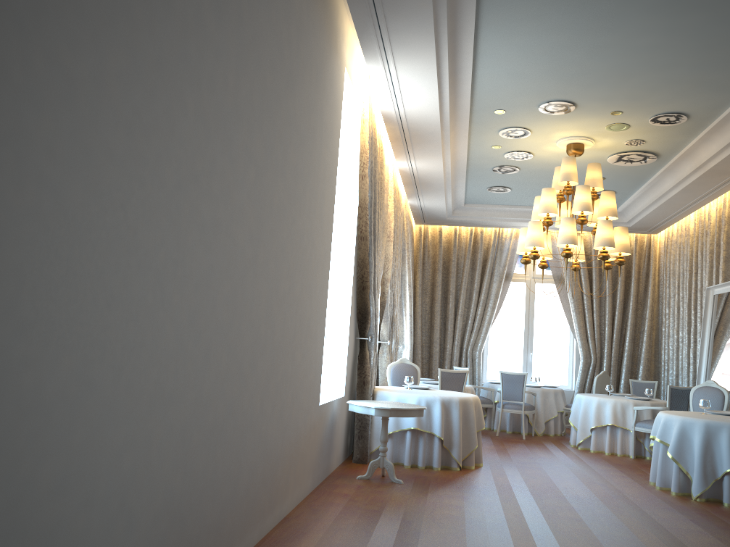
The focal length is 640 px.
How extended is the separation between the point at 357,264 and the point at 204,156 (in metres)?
4.72

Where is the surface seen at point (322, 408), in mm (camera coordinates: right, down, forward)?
(-401, 1292, 6125)

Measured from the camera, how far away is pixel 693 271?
36.7 feet

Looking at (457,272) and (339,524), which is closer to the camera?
(339,524)

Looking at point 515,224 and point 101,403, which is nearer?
point 101,403

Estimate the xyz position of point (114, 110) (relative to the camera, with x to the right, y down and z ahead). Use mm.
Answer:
(-875, -569, 2240)

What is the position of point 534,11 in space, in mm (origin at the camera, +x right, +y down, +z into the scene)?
(1472, -2271, 5586)

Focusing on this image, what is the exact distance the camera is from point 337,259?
7507 millimetres

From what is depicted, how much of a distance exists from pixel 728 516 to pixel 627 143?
15.8 feet

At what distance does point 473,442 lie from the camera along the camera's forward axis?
7.60 m

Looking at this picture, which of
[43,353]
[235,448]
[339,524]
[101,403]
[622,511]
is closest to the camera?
[43,353]

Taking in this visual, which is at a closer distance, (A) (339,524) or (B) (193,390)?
(B) (193,390)

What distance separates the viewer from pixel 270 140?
404cm

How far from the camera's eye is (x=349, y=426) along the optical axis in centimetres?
774

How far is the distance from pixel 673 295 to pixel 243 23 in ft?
36.6

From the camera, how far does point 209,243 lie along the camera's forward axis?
3.15 metres

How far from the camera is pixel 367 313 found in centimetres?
777

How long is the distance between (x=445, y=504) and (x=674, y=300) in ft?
28.0

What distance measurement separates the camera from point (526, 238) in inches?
330

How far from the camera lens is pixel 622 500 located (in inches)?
251

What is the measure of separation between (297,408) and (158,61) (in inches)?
127

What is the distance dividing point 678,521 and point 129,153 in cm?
558

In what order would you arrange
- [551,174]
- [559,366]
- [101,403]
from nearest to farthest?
1. [101,403]
2. [551,174]
3. [559,366]
